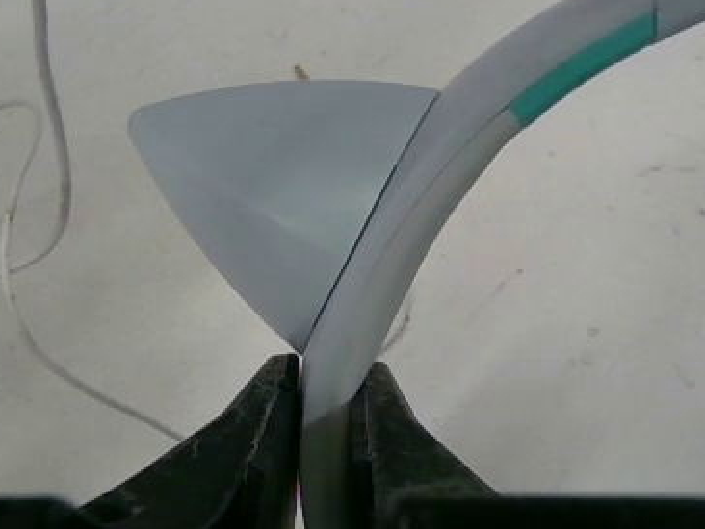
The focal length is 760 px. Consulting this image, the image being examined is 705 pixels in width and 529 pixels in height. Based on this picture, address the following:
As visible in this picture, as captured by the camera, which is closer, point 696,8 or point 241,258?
point 696,8

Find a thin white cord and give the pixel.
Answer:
[20,168]

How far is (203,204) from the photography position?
141mm

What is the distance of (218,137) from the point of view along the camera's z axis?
13.7 cm

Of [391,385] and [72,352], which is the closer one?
[391,385]

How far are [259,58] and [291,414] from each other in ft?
1.050

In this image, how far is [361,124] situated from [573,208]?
296 millimetres

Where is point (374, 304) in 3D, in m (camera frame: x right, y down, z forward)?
(0.004, 0.007, 0.127)

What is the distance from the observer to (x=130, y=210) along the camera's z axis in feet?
1.214

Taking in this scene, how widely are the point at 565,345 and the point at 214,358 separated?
17.3 centimetres

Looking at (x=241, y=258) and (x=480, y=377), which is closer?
(x=241, y=258)

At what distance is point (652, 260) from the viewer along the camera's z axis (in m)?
0.402

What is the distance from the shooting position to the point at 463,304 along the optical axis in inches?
14.91

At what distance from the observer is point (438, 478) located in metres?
0.088

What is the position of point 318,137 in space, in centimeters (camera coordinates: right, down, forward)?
(-0.6, -2.2, 13.5)

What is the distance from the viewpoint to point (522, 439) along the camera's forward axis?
0.360 m

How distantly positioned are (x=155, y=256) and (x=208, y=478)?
0.288 meters

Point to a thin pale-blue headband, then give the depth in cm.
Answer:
(401,208), 12.3 cm

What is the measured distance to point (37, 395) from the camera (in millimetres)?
335
